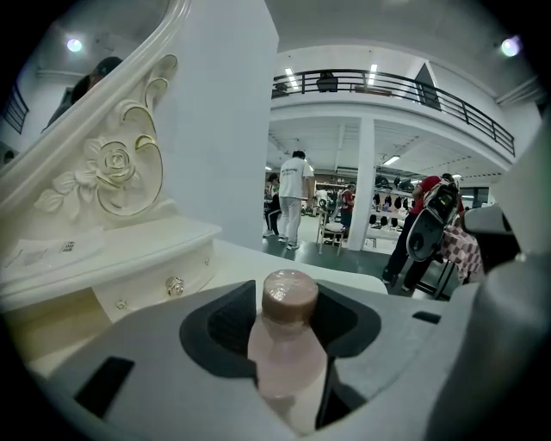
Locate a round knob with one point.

(175, 286)

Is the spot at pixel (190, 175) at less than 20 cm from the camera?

nope

